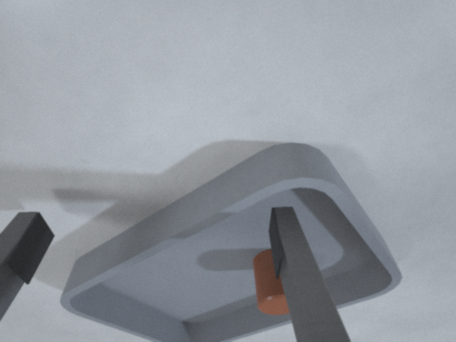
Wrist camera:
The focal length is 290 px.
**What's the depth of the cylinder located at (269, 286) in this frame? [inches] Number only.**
6.7

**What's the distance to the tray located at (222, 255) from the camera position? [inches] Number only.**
7.5

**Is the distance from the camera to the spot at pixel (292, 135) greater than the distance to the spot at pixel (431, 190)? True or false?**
False.

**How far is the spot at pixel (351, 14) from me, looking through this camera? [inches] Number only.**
3.9

